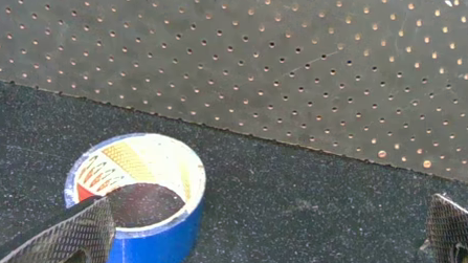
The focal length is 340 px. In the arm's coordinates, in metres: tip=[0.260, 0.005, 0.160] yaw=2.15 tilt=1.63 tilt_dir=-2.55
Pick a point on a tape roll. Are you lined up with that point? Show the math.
Tape roll: pixel (137, 192)
Where the gripper would land if lowered vertically: below the image
Offset right in the image ~ -0.089 m
Offset up in the image ~ 0.127 m
Image right, in the arm's axes = (cos(yaw), sin(yaw)) = (cos(2.15), sin(2.15)) = (-0.547, 0.837)
Image up, in the arm's axes = (-sin(yaw), cos(yaw)) = (-0.837, -0.547)
Move = offset right * image right + offset up * image up = -0.089 * (-0.547, 0.837) + 0.127 * (-0.837, -0.547) = (-0.058, -0.144) m
Target = tip + move = (0.260, 0.005) + (-0.058, -0.144) = (0.202, -0.139) m
Length of the move = sqrt((-0.058)**2 + (-0.144)**2) = 0.155 m
Lined up (within 0.02 m)? 0.155 >= 0.02, so no
